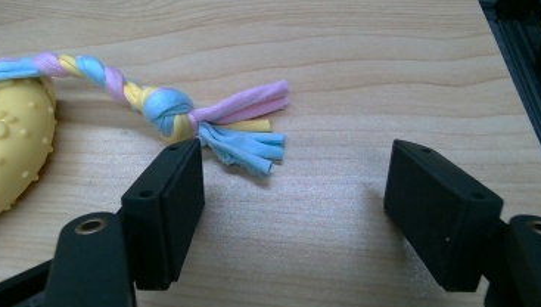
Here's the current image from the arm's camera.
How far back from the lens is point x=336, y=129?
That's 12.2cm.
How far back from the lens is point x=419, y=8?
That's 15.6cm.
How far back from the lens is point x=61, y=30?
That's 14.7cm.
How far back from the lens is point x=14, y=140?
That's 9.6cm.
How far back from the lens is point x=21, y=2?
That's 15.6cm.
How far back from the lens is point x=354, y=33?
That's 14.7cm.
